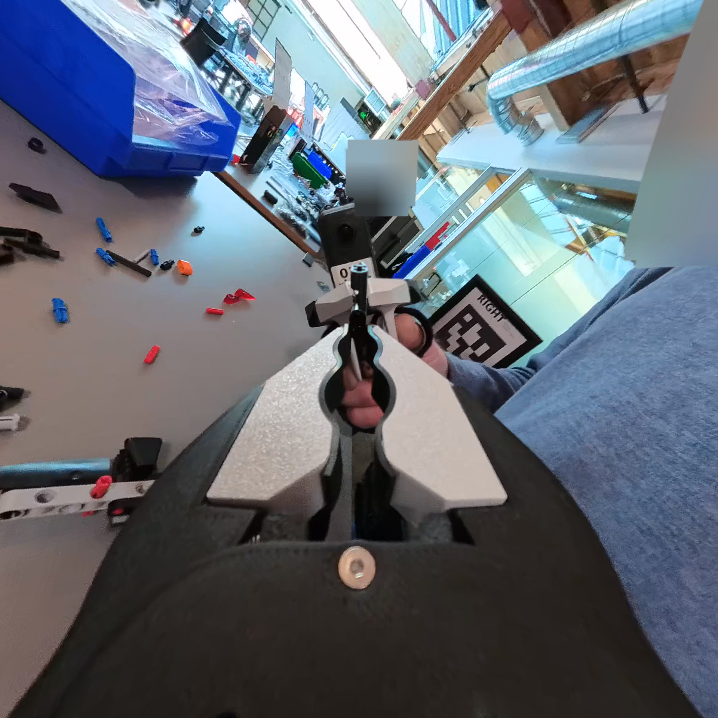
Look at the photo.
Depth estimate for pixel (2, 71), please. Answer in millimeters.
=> 245 millimeters
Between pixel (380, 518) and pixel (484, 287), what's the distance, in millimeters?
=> 734 millimeters
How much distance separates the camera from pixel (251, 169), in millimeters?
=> 1573 millimeters
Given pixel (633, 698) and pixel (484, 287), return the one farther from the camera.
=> Pixel (484, 287)
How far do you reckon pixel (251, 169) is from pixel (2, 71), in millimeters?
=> 1550 millimeters
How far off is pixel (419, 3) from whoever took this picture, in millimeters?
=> 4309 millimeters
